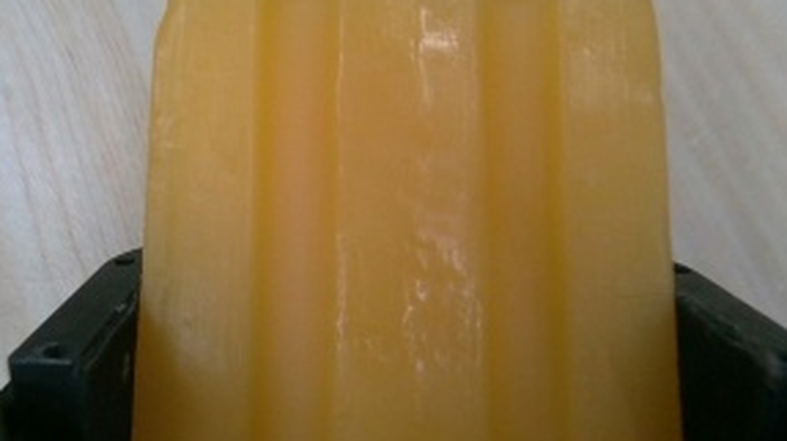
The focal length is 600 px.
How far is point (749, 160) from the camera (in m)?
0.120
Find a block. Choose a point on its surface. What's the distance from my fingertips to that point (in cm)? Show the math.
Where the fingertips would meet: pixel (378, 269), depth ≈ 11.2 cm
Block: pixel (409, 247), depth ≈ 7.5 cm
Forward = object depth - fingertip depth = 7.5 - 11.2 = -3.7 cm
Right of the fingertips ≈ 0.1 cm
Down from the fingertips ≈ -0.5 cm
Distance = √(forward² + right² + down²) = √((-3.7)² + 0.1² + (-0.5)²) = 3.7 cm
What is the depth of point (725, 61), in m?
0.122
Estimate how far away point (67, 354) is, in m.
0.063
